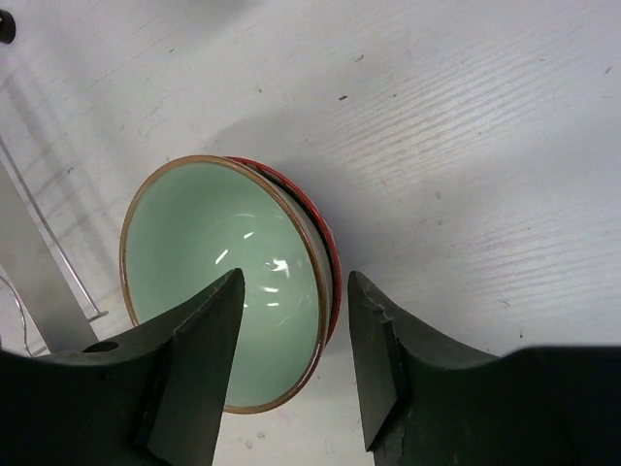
The surface at (135, 330) and the surface at (191, 349) sit about 0.6in from each other.
In this image, the depth of the surface at (463, 168) is roughly 7.6in.
When the surface at (340, 346) and the surface at (468, 304) are compared by distance to the camera, the closer is the surface at (468, 304).
Looking at the surface at (284, 390) and the surface at (135, 330), the camera sits closer to the surface at (135, 330).
Comparing how far the surface at (160, 148) and the surface at (191, 349) are from the camera, the nearer is the surface at (191, 349).
